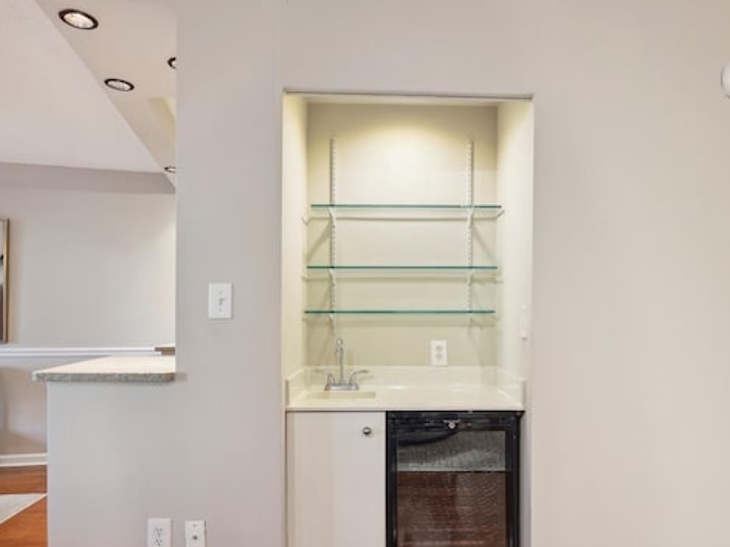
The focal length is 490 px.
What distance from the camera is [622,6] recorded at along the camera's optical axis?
171cm

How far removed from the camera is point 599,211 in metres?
1.70

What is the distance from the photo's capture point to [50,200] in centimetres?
417

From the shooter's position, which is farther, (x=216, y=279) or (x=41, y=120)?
(x=41, y=120)

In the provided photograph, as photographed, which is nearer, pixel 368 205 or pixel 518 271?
pixel 518 271

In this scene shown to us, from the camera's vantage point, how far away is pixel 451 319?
2.24m

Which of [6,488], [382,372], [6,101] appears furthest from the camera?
[6,488]

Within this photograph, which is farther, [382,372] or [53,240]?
[53,240]

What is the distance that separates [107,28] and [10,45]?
2.64ft

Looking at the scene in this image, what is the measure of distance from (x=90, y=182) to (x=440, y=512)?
3.87 m

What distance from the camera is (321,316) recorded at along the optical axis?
2255 mm

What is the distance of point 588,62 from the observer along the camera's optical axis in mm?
1715

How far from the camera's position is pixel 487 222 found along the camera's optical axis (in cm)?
222

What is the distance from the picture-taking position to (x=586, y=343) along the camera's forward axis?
1686 mm

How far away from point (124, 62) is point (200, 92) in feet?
2.00

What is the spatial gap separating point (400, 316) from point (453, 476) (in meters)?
0.75

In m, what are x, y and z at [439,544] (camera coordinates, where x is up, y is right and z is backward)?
(-1.01, 0.28, -1.76)

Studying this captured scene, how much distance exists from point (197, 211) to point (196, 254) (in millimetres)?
152

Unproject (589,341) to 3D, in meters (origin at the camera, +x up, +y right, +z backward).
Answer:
(-0.25, 0.81, -1.69)

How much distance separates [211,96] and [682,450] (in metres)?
2.10

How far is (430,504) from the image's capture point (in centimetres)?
176

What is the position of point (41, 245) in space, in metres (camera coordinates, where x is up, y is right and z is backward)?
(0.22, -2.62, -4.15)

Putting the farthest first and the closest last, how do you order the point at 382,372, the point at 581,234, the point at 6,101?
the point at 6,101 > the point at 382,372 > the point at 581,234
